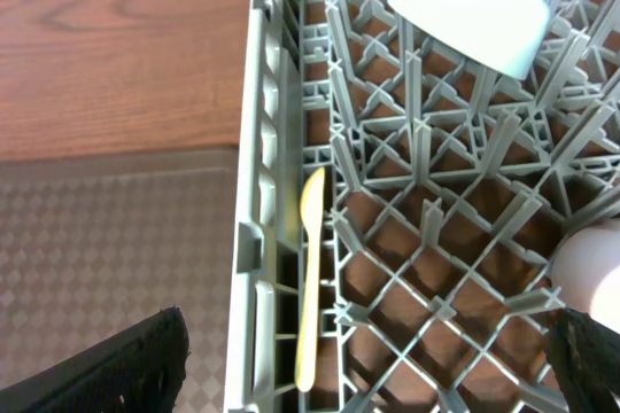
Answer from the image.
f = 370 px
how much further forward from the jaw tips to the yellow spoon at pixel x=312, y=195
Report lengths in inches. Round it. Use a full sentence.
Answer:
To be level with the yellow spoon at pixel x=312, y=195, the gripper must still advance 7 inches.
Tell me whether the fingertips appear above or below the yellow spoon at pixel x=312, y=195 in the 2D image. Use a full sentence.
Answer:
The fingertips appear below the yellow spoon at pixel x=312, y=195 in the 2D image.
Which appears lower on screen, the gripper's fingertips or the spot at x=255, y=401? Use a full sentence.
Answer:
The spot at x=255, y=401 is lower in the image.
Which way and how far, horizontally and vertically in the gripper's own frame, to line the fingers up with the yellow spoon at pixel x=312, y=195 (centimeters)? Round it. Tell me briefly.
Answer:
Shift 4 centimeters left and 4 centimeters down.
